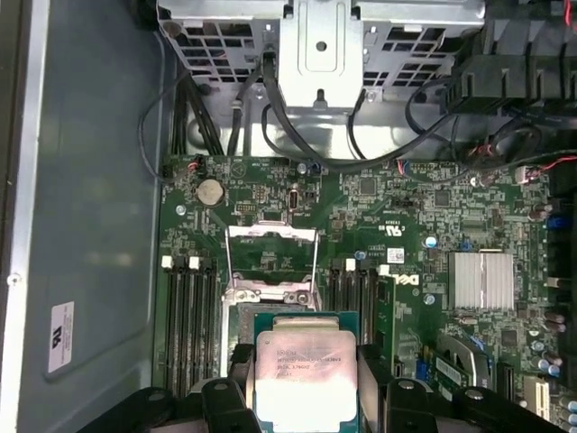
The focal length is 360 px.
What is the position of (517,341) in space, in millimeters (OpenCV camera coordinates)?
(177, 92, 270)

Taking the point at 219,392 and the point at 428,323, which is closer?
the point at 219,392

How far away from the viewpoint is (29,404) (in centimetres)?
14.8

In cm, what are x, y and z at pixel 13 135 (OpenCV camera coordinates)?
(-10.3, -3.2, 13.4)

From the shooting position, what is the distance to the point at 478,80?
20.7cm

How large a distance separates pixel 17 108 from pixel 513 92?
248 millimetres

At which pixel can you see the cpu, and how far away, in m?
(306, 378), 0.152 m

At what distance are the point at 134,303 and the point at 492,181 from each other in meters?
0.281

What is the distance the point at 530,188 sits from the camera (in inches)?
10.91

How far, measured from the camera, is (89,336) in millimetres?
192

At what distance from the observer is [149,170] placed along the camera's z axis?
263 millimetres

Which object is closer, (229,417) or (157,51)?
(229,417)

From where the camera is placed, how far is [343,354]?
15.3 cm

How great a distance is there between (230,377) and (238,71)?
0.746 feet

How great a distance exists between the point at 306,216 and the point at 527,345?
0.195m

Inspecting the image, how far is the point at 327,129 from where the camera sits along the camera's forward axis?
11.72 inches

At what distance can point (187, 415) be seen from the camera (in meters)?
0.100

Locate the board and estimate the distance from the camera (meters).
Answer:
(378, 207), 0.279 meters

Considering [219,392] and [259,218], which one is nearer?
[219,392]
